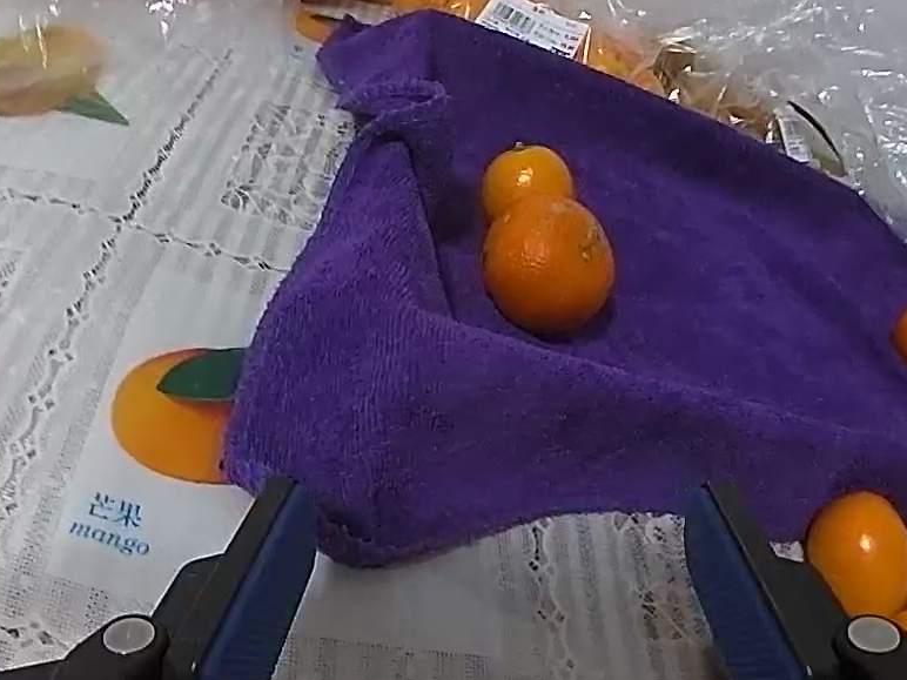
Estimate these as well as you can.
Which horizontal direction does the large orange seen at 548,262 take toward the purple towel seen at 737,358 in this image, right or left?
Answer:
right
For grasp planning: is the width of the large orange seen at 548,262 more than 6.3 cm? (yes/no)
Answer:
no
